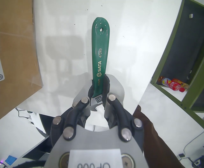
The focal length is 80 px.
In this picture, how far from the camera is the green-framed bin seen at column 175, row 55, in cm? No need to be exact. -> roughly 55 cm
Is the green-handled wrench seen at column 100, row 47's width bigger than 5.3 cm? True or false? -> false
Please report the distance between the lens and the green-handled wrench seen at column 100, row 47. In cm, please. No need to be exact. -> roughly 10 cm
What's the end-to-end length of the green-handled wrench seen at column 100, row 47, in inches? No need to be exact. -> roughly 4 in
